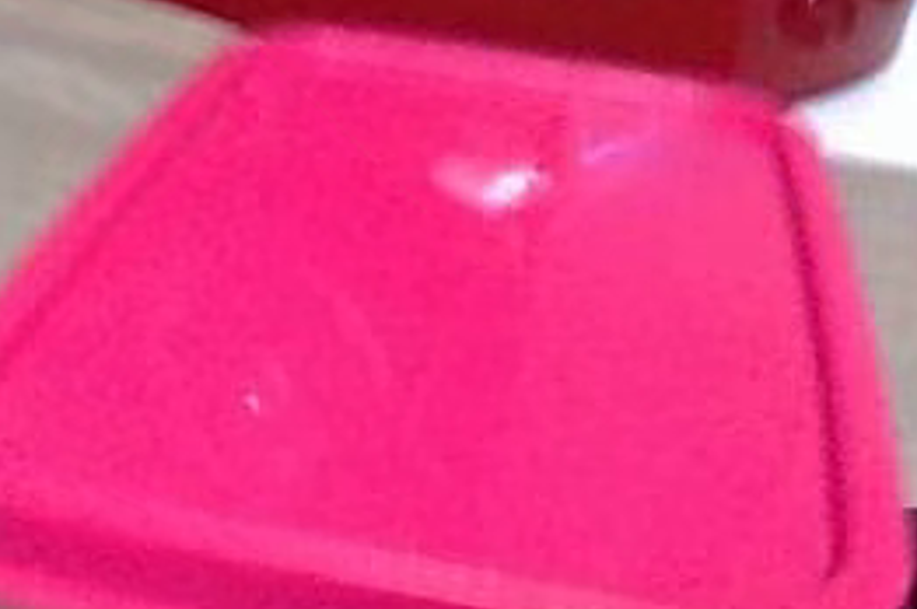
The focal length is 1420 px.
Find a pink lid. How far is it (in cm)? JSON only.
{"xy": [442, 376], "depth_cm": 9.3}
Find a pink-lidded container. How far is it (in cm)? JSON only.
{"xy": [404, 481], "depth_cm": 8.1}
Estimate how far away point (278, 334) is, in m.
0.097
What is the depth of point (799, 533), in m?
0.078
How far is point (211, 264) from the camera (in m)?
0.106
